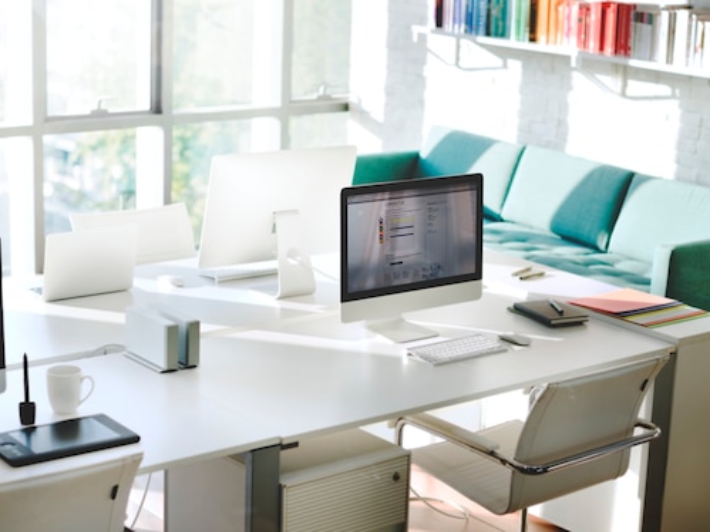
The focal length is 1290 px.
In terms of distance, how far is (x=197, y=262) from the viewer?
15.0 feet

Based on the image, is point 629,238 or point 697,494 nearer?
point 697,494

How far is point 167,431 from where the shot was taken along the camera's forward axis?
9.90ft

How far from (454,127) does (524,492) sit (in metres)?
4.23

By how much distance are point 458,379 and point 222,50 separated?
13.7 feet

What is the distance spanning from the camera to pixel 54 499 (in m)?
2.50

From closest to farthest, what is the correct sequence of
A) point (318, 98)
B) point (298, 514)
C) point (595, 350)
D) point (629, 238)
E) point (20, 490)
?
1. point (20, 490)
2. point (298, 514)
3. point (595, 350)
4. point (629, 238)
5. point (318, 98)

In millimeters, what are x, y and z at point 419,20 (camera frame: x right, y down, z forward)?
(372, -1427, 7499)

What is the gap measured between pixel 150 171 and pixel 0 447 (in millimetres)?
4390

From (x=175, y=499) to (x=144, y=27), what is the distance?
12.8 feet

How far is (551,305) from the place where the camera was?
416 centimetres

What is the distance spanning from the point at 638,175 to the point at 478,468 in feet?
9.50

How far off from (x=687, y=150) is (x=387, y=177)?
5.48 feet

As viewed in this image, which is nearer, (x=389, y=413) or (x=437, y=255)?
(x=389, y=413)

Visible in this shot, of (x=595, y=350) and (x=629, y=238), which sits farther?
(x=629, y=238)

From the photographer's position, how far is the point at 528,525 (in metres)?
4.24

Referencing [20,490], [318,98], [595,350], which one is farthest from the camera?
[318,98]

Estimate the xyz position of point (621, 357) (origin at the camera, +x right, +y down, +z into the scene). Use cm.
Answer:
(78, 27, 379)

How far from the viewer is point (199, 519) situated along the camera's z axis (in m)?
3.42

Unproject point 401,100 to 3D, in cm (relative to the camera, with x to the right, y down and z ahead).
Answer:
(28, -99, 771)

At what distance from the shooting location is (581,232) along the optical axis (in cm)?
625

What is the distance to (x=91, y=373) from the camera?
3.40 meters

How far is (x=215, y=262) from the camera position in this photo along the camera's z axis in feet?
13.9
